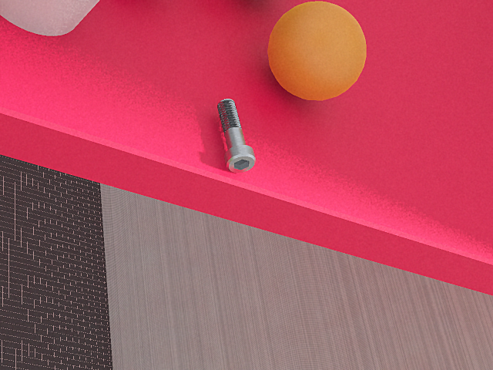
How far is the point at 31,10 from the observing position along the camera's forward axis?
493mm

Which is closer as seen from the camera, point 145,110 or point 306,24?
point 145,110

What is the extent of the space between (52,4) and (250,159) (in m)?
0.124

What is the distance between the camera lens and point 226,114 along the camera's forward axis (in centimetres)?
53.9

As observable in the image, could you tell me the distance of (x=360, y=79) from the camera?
0.662 meters

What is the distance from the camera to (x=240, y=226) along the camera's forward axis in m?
1.175

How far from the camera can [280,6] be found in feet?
2.165

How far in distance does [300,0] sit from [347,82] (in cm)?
11.9

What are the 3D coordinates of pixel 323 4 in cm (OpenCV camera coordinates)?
(4.3, -10.2, 58.0)

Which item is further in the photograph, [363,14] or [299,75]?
[363,14]

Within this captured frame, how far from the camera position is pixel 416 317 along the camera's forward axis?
89.2cm

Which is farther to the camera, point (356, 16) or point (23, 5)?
point (356, 16)

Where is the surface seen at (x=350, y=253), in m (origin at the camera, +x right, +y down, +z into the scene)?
(0.059, 0.039, 0.591)

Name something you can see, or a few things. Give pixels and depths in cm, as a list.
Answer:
- bolt [235, 139]: 52.8 cm

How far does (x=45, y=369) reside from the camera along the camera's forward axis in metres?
1.291

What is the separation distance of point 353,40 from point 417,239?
119 millimetres

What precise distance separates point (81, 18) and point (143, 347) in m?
0.832

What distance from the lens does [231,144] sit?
0.527m
